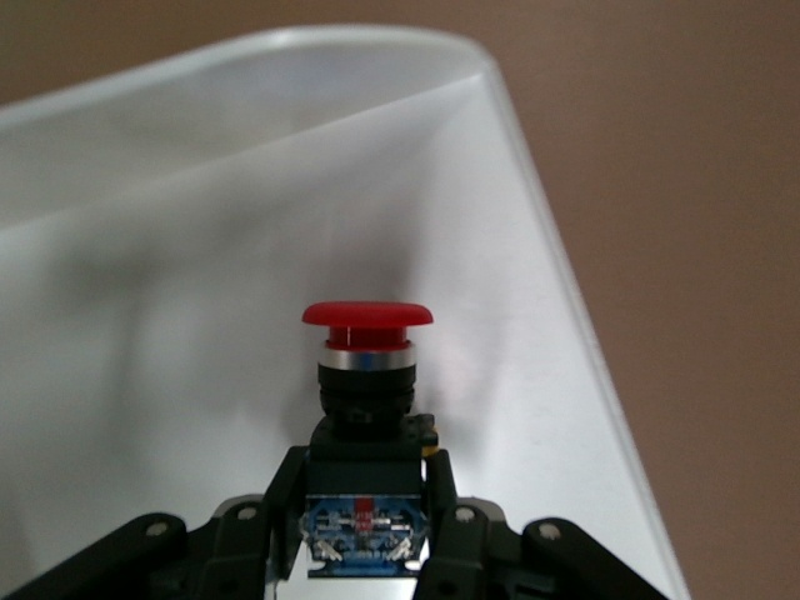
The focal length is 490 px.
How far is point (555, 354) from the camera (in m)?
0.185
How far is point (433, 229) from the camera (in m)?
0.184
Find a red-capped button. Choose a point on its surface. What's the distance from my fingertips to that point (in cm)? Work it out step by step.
Where the fingertips would meet: at (371, 478), depth ≈ 16.4 cm
Red-capped button: at (363, 325), depth ≈ 13.0 cm
Forward = object depth - fingertip depth = 13.0 - 16.4 = -3.4 cm
Right of the fingertips ≈ 0.0 cm
Down from the fingertips ≈ -5.3 cm
Distance = √(forward² + right² + down²) = √((-3.4)² + 0.0² + (-5.3)²) = 6.3 cm
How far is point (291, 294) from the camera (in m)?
0.181
